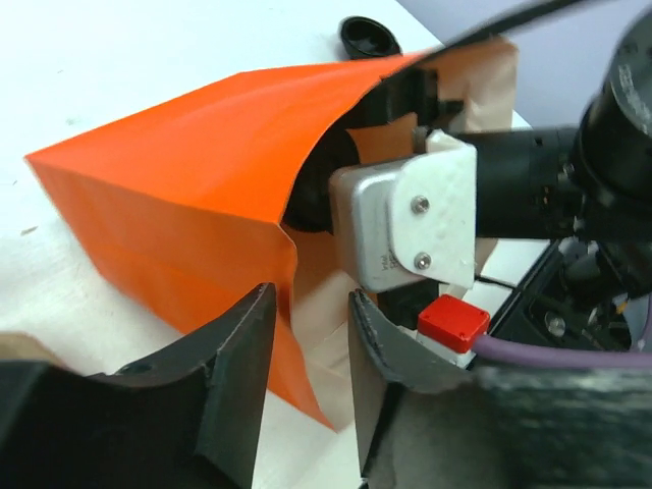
<question>Relative to the camera, is the spot at x=518, y=162 farther off than the spot at x=65, y=128?
Options: Yes | No</question>
<answer>No</answer>
<question>Give me the depth of the spot at x=637, y=256.
Options: 8.9 centimeters | 14.9 centimeters | 41.5 centimeters | 24.9 centimeters</question>
<answer>41.5 centimeters</answer>
<question>I'd like the distance from the camera to the spot at x=227, y=54.
Options: 105.5 centimeters | 52.2 centimeters | 12.8 centimeters | 25.8 centimeters</question>
<answer>52.2 centimeters</answer>
